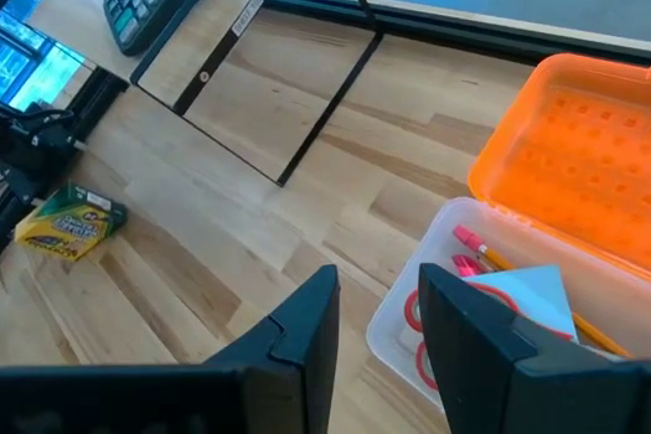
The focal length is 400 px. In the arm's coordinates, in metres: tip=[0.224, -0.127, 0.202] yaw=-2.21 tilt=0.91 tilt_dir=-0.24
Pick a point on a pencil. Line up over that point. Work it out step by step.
Pencil: pixel (466, 236)
Where the gripper would land: (498, 361)
Error right in the picture ≈ -0.008 m
Error up in the picture ≈ 0.089 m
Picture right, in the arm's axes = (cos(yaw), sin(yaw)) = (cos(-2.21), sin(-2.21)) = (-0.597, -0.803)
Picture up, in the arm's axes = (-sin(yaw), cos(yaw)) = (0.803, -0.597)
Move = error right × picture right + error up × picture up = -0.008 × (-0.597, -0.803) + 0.089 × (0.803, -0.597) = (0.076, -0.047) m
New position = tip + move = (0.224, -0.127) + (0.076, -0.047) = (0.300, -0.174) m
Length of the move = √(0.076² + (-0.047)²) = 0.089 m
Lined up to begin with (within 0.02 m)? 0.089 ≥ 0.02, so no
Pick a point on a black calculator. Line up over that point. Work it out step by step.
Black calculator: pixel (141, 8)
Where the gripper would land: (498, 361)
Error right in the picture ≈ -0.225 m
Error up in the picture ≈ 0.278 m
Picture right, in the arm's axes = (cos(yaw), sin(yaw)) = (cos(-2.21), sin(-2.21)) = (-0.597, -0.803)
Picture up, in the arm's axes = (-sin(yaw), cos(yaw)) = (0.803, -0.597)
Move = error right × picture right + error up × picture up = -0.225 × (-0.597, -0.803) + 0.278 × (0.803, -0.597) = (0.358, 0.015) m
New position = tip + move = (0.224, -0.127) + (0.358, 0.015) = (0.582, -0.112) m
Length of the move = √(0.358² + 0.015²) = 0.358 m
Lined up to begin with (within 0.02 m)? 0.358 ≥ 0.02, so no
